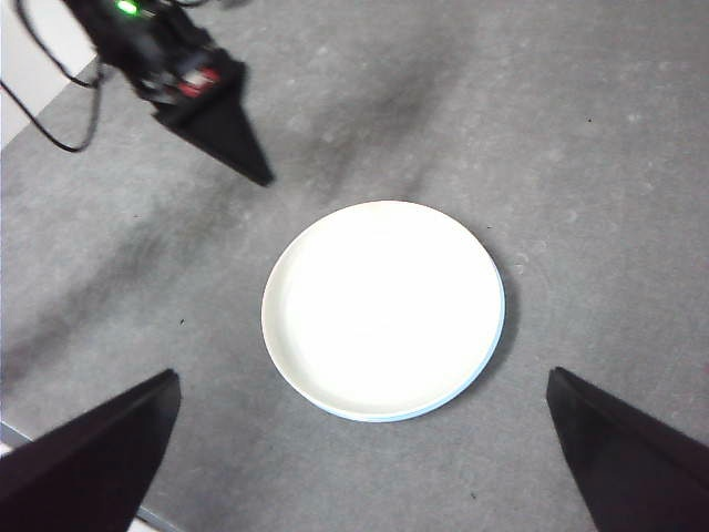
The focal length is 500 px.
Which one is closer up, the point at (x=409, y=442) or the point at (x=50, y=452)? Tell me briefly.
The nearer one is the point at (x=50, y=452).

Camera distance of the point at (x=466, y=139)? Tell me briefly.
0.540 m, roughly.

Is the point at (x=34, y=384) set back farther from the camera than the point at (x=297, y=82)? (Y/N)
N.

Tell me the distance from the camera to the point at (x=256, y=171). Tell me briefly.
Roughly 0.376 m.

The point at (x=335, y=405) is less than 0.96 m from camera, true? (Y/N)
Y.

